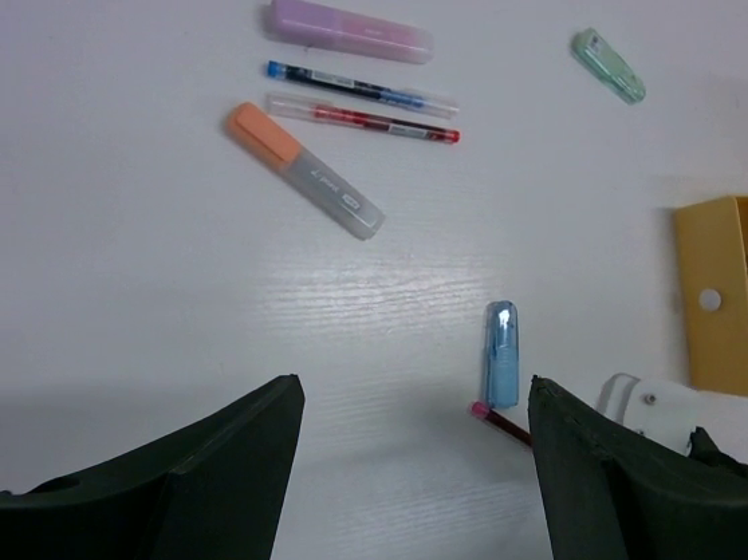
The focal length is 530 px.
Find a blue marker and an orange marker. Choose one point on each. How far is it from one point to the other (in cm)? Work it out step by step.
Blue marker: at (406, 99), depth ≈ 38.5 cm
Orange marker: at (251, 127), depth ≈ 32.9 cm
Difference across the image ≈ 10.4 cm
Depth difference = 38.5 − 32.9 = 5.6 cm
Distance = √(difference across the image² + depth difference²) = √(10.4² + 5.6²) = 11.8 cm
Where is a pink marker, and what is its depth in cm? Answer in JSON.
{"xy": [304, 23], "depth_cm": 34.2}
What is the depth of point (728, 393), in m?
0.491
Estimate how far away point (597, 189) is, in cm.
47.4
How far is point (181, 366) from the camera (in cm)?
32.3
